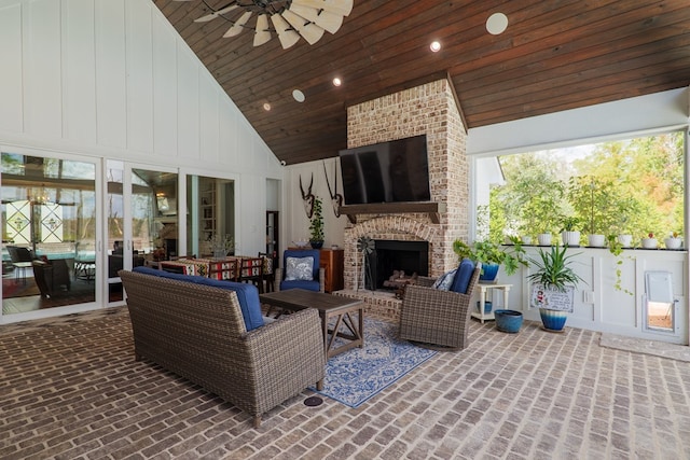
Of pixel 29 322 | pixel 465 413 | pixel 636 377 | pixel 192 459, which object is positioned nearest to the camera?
pixel 192 459

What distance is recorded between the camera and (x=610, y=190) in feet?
14.2

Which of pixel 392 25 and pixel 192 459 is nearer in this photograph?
pixel 192 459

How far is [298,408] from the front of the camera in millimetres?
2479

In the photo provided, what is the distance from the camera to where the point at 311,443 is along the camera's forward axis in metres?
2.08

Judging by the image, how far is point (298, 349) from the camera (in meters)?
2.50

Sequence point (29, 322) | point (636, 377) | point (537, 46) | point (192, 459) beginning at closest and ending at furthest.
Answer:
point (192, 459) → point (636, 377) → point (537, 46) → point (29, 322)

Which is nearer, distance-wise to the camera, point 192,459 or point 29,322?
point 192,459

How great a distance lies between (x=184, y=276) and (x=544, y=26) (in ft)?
14.1

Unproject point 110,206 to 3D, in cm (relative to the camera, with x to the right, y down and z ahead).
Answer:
(-362, -37, 543)

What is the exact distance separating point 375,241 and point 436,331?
2.29m

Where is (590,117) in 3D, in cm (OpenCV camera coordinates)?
(299, -137, 428)

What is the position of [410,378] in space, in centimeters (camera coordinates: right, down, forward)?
(55, 125, 296)

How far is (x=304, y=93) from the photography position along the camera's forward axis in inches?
228

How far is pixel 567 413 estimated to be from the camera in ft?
7.97

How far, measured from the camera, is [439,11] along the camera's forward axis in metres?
3.89

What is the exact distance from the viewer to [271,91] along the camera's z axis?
6.11 m

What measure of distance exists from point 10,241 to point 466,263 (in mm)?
5769

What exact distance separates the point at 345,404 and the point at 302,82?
15.7 ft

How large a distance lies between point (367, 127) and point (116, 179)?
158 inches

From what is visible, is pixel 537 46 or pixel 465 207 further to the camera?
pixel 465 207

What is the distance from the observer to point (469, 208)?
523cm

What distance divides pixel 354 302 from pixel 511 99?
3344 millimetres
